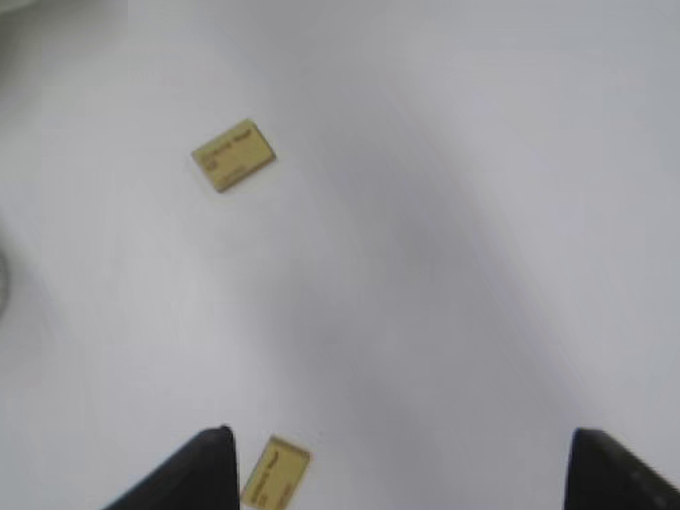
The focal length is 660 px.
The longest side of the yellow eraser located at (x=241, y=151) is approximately 3.1 centimetres.
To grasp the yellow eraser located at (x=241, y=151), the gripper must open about 2.2 centimetres.
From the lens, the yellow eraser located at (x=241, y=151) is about 30.3 centimetres away.
